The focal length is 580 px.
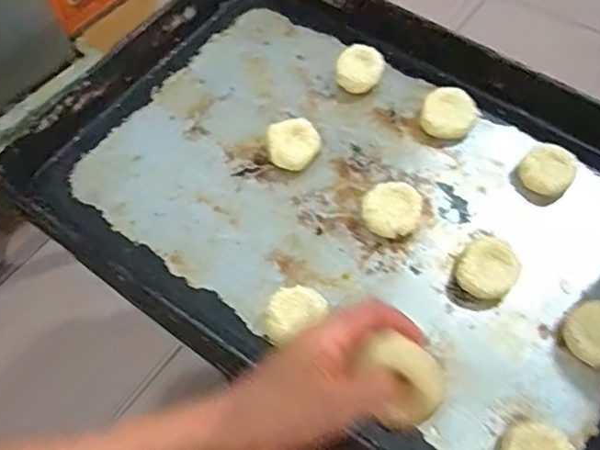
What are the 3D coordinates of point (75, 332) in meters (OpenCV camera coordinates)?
(-0.450, 0.217, 1.178)

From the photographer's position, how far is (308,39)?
0.681m

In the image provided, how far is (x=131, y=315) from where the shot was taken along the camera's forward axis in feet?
3.955

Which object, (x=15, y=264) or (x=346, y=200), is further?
(x=15, y=264)

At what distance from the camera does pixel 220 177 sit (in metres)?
0.587

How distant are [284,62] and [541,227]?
33.0cm

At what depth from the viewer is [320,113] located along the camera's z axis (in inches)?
24.78

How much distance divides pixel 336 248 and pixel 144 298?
0.580ft

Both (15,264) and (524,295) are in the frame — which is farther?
(15,264)

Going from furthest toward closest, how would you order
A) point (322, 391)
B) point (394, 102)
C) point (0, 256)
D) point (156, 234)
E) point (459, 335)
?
point (0, 256)
point (394, 102)
point (156, 234)
point (459, 335)
point (322, 391)

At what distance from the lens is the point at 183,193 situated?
57.7cm

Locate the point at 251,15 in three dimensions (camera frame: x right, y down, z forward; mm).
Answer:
(-58, -251, 696)

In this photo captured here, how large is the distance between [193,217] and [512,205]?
0.313m

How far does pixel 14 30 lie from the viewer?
0.771m

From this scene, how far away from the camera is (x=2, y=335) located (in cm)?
114.4

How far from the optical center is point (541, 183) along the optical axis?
0.562m

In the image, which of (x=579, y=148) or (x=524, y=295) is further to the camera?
(x=579, y=148)

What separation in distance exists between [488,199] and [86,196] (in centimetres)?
39.3

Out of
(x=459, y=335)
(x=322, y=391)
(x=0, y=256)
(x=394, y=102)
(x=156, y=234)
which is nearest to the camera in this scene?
(x=322, y=391)

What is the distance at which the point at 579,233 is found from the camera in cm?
56.1

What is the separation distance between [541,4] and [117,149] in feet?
4.830

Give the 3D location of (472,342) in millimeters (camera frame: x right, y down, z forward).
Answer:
(150, 101, 500)

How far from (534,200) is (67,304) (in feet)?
3.107
